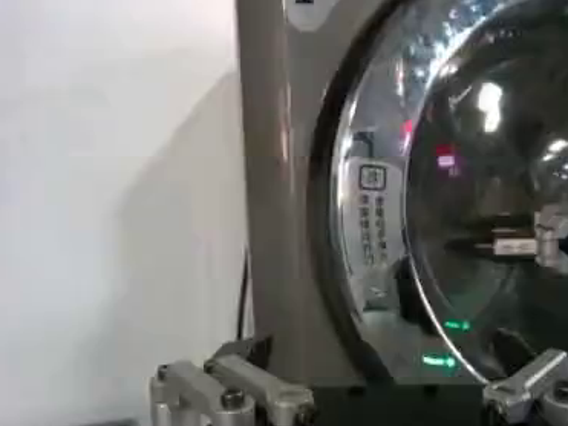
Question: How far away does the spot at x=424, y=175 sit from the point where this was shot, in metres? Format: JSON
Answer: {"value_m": 0.492}

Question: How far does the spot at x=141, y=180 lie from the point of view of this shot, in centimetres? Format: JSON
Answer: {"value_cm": 116.5}

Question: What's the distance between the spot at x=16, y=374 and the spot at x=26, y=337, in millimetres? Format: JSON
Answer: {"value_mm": 76}

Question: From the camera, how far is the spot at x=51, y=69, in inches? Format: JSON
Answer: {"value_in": 45.6}

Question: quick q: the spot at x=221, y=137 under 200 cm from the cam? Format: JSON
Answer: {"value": true}

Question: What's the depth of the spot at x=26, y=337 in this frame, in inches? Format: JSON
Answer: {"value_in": 44.2}

